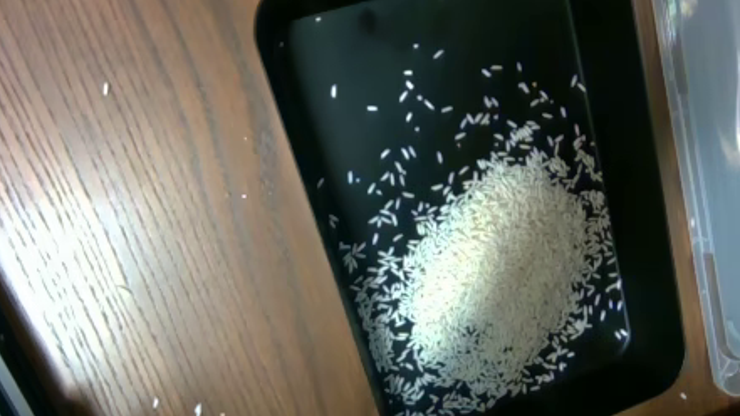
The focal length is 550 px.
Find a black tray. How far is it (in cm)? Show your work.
Pixel: (344, 15)
Edges: (325, 245), (652, 137)
Size in pixels = sqrt((652 - 325)**2 + (245 - 137)**2) = 344 px
True size ~ 18.8 cm
Depth = focal length * true size / size in pixels = 550 * 18.8 / 344 = 30.1 cm
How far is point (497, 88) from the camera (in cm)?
30.5
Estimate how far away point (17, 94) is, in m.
0.255
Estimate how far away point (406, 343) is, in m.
0.324
